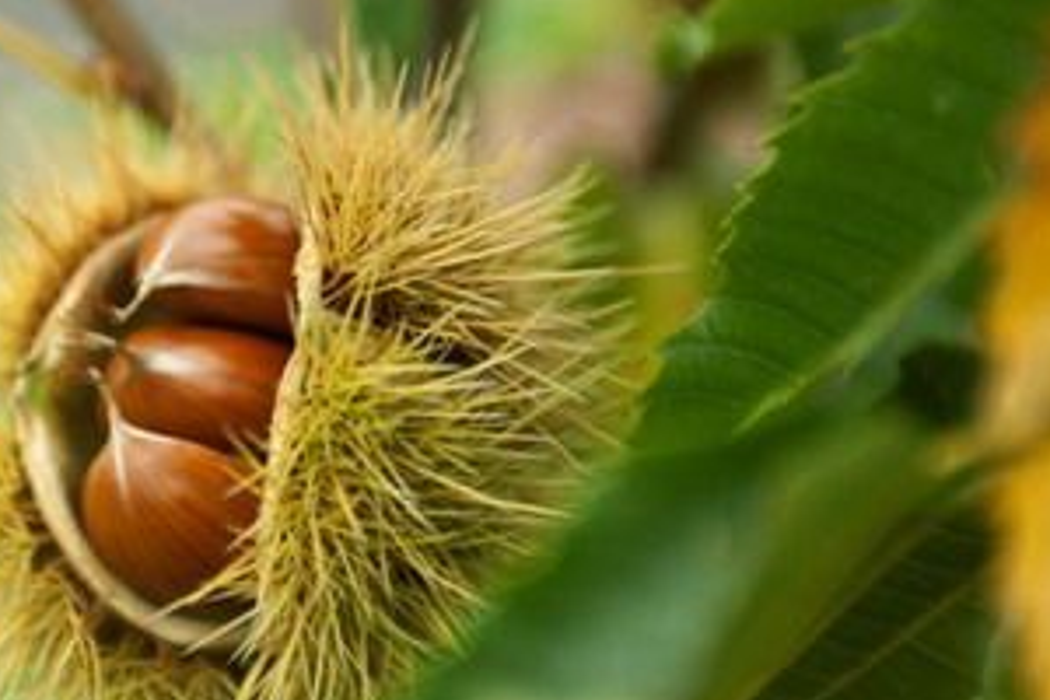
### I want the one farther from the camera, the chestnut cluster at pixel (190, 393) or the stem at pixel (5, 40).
The more distant is the stem.

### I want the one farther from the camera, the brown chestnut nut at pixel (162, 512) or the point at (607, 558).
The more distant is the brown chestnut nut at pixel (162, 512).

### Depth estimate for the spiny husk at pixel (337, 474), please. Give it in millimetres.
About 377 millimetres from the camera.

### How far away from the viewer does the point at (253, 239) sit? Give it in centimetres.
I'd estimate 39.1 centimetres.

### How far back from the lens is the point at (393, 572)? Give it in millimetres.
Depth: 381 millimetres.

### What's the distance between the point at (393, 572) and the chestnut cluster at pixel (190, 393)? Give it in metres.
Somewhere around 0.027 metres.

